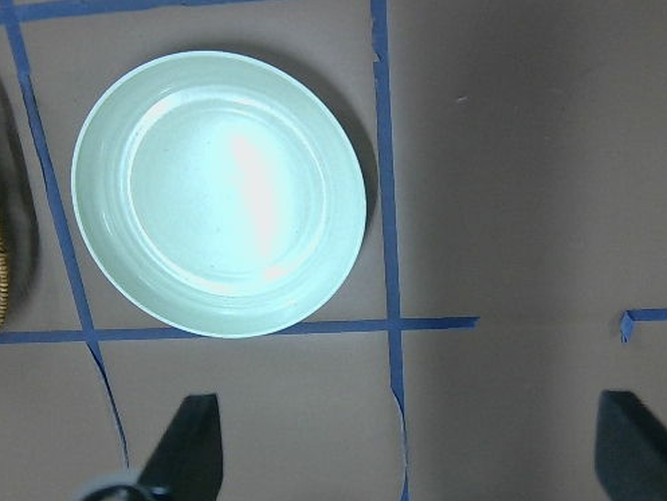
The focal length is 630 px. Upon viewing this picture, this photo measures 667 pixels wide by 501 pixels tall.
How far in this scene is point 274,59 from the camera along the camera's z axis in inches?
15.97

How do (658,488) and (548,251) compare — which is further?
(548,251)

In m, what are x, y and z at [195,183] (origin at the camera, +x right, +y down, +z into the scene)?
(-0.094, -0.046, 0.434)

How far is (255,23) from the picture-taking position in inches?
15.70

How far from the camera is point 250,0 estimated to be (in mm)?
394

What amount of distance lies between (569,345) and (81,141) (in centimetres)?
36.9

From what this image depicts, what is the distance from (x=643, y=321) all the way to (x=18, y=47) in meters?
0.471

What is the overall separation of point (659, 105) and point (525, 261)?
132mm

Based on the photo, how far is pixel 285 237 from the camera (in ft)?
1.447

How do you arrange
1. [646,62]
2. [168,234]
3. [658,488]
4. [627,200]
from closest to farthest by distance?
[658,488], [646,62], [627,200], [168,234]

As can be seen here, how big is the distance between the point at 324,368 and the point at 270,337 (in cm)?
4.8

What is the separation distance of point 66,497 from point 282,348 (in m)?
0.257

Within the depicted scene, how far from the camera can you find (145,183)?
0.437 m

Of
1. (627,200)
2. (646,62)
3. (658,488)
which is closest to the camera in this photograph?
(658,488)

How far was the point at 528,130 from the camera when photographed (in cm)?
40.6

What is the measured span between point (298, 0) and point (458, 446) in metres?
0.355

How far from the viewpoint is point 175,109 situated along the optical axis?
0.414 m

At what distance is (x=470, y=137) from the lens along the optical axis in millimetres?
411

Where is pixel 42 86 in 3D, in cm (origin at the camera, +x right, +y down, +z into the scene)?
(-19.4, -10.9, 42.8)

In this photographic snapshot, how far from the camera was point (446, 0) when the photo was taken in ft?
1.254

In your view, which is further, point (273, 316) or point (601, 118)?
point (273, 316)

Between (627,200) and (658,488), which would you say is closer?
(658,488)

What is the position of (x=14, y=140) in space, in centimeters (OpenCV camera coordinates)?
(-22.0, -7.6, 44.4)
